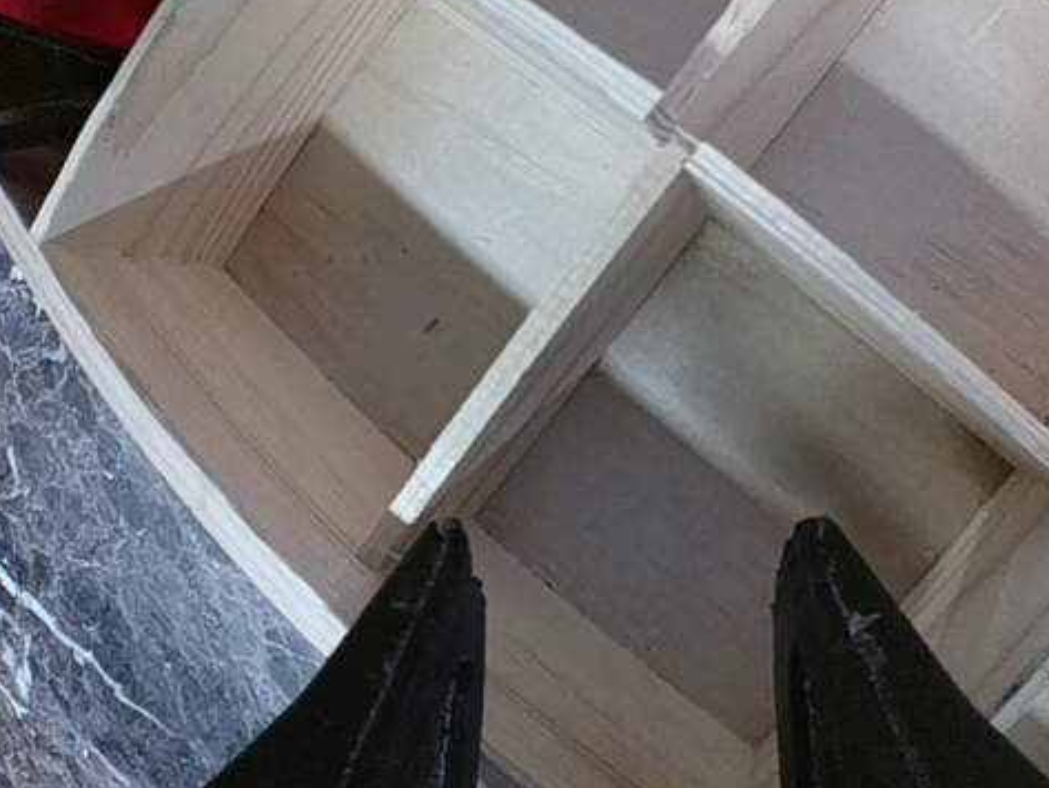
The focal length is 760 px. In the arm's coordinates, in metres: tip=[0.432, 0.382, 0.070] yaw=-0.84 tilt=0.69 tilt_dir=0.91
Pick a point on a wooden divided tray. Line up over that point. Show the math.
Wooden divided tray: at (877, 140)
Going straight down, the gripper lands at: (677, 490)
Error right in the image ~ 0.036 m
Error up in the image ~ 0.061 m
Image right, in the arm's axes = (cos(yaw), sin(yaw)) = (cos(-0.84), sin(-0.84)) = (0.667, -0.745)
Image up, in the arm's axes = (-sin(yaw), cos(yaw)) = (0.745, 0.667)
Move = error right * image right + error up * image up = 0.036 * (0.667, -0.745) + 0.061 * (0.745, 0.667) = (0.069, 0.014) m
Target = tip + move = (0.432, 0.382) + (0.069, 0.014) = (0.501, 0.396) m
Distance to move = sqrt(0.069**2 + 0.014**2) = 0.070 m
Lined up already (within 0.02 m)? 0.070 >= 0.02, so no
